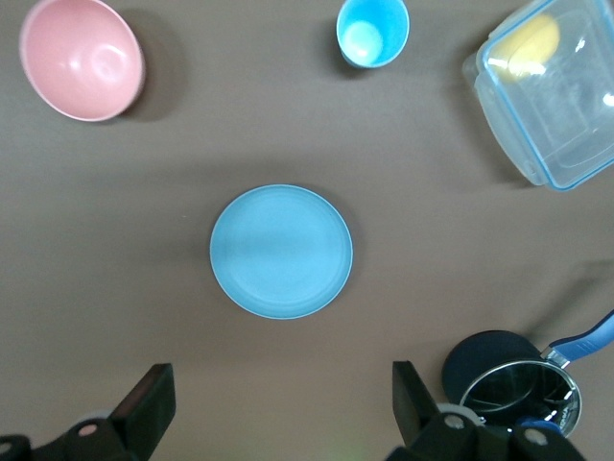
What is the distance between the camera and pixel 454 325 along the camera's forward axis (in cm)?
57.0

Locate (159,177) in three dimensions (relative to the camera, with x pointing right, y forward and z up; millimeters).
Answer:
(-207, 511, 76)

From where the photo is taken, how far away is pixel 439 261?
1.778 feet

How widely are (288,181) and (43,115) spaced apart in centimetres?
33.7

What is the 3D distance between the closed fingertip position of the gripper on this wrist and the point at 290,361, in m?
0.450

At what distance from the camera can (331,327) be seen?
22.56 inches

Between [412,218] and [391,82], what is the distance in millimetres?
184

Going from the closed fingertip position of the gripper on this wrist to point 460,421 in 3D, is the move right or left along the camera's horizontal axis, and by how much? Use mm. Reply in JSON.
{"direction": "right", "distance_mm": 53}

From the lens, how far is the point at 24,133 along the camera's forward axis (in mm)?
497

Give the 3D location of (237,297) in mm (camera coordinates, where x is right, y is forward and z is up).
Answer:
(-107, 550, -96)

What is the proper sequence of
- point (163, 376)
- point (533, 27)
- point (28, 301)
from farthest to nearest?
point (28, 301)
point (533, 27)
point (163, 376)

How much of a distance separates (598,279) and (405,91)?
1.315 feet

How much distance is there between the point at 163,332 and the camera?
57.6 cm

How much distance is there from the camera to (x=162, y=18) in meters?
0.457

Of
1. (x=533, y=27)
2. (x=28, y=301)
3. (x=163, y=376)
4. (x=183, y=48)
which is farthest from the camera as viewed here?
(x=28, y=301)

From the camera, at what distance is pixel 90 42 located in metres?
0.459

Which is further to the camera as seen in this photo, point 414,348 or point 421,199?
point 414,348

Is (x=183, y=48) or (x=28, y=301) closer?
(x=183, y=48)

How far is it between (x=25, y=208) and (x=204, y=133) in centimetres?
28.5

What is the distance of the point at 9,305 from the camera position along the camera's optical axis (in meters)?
0.565

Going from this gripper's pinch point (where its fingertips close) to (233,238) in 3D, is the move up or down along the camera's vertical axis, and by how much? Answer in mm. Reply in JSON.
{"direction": "up", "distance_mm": 50}

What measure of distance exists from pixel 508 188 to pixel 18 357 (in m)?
0.791

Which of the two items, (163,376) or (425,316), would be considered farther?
(425,316)

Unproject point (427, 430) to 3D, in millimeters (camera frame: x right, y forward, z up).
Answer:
(33, 102, -55)

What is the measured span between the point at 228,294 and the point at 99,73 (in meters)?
0.339

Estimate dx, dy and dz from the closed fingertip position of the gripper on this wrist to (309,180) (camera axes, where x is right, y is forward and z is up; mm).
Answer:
(11, 348, 131)

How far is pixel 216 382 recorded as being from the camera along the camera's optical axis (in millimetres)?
600
